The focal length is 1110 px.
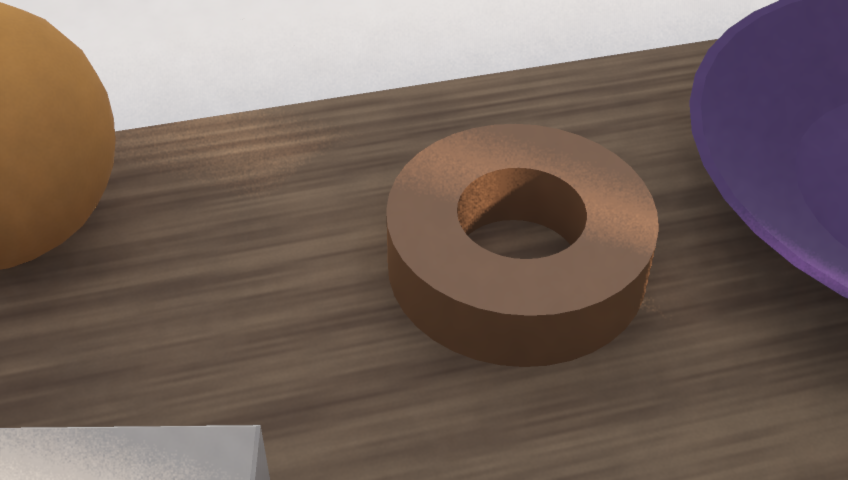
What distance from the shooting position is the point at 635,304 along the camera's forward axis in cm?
26.9

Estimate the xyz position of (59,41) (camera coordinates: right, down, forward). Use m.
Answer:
(-0.087, -0.047, 0.264)

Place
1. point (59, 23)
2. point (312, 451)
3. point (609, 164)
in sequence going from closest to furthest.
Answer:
point (312, 451), point (609, 164), point (59, 23)

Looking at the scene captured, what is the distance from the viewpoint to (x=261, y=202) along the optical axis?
0.302 meters

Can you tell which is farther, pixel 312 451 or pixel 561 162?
pixel 561 162

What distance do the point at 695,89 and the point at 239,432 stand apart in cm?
15.8

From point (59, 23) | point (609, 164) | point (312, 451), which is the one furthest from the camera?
point (59, 23)

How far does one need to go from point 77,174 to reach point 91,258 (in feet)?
0.112

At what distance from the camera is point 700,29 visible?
1.597 m

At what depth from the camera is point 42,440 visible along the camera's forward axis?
0.722ft

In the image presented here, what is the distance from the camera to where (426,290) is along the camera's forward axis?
0.847 ft

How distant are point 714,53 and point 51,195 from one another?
7.19 inches

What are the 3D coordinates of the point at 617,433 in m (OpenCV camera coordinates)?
(0.044, 0.044, 0.250)

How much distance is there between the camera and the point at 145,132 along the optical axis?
1.056ft

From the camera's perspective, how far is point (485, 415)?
0.832 feet

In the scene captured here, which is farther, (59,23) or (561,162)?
(59,23)

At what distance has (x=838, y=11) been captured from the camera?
33.3 centimetres

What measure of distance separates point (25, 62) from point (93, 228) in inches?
2.26

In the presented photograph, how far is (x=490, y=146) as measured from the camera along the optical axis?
0.950 feet

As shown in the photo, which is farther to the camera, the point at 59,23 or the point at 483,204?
the point at 59,23

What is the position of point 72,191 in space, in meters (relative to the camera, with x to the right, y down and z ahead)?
(-0.083, -0.011, 0.261)

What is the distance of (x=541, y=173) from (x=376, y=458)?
0.282ft

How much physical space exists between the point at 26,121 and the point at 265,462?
93 mm
